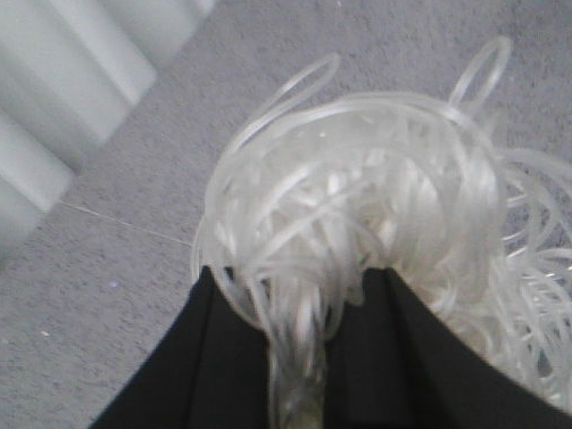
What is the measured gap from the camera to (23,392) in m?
0.384

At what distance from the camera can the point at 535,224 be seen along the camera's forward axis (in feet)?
0.979

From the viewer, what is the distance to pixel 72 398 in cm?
36.5

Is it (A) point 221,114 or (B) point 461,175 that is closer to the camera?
(B) point 461,175

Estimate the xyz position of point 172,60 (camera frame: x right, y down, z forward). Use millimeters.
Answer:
(-116, -157, 566)

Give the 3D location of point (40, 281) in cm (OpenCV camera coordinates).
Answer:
(-19.0, 5.1, 44.3)

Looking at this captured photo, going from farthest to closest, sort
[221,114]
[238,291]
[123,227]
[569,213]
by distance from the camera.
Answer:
[221,114] → [123,227] → [569,213] → [238,291]

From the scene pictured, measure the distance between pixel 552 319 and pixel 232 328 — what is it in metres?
0.146

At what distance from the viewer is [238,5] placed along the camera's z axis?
1.899 ft

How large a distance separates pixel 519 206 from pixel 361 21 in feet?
0.782

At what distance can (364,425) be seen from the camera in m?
0.077

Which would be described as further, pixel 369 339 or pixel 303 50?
pixel 303 50

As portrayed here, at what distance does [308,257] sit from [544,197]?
241 mm

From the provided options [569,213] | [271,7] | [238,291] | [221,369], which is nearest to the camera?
[221,369]

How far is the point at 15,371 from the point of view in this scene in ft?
1.306

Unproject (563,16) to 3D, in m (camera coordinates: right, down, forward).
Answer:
(0.196, -0.140, 0.386)

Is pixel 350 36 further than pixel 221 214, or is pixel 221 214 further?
pixel 350 36

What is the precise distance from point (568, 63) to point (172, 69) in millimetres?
360

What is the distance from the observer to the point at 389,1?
1.564 feet

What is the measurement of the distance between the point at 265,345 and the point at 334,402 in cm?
1.4

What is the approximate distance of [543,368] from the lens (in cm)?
20.3

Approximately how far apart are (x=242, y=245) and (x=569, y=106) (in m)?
0.301

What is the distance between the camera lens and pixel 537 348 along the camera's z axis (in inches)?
7.25
